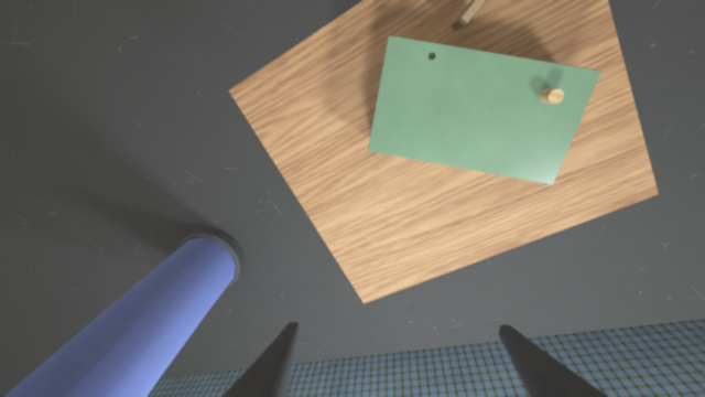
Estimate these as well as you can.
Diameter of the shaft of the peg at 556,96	11 mm
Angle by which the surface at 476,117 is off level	0°
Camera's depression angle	68°
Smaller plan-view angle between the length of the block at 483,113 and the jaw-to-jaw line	9°
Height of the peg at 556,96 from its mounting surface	15 mm
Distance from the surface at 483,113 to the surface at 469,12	82 mm
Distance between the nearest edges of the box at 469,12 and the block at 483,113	20 mm
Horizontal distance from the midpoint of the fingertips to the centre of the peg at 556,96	157 mm
